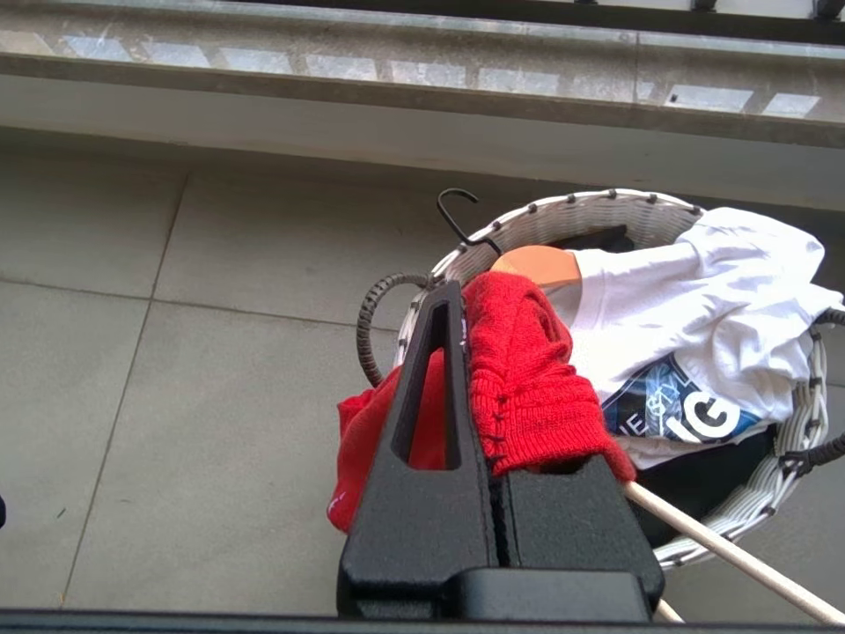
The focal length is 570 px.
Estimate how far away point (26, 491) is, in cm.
87.1
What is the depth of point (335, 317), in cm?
91.3
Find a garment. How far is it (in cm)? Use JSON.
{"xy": [698, 309], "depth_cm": 51.1}
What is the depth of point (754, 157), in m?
0.720
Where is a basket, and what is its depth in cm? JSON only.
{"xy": [554, 218], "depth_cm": 58.7}
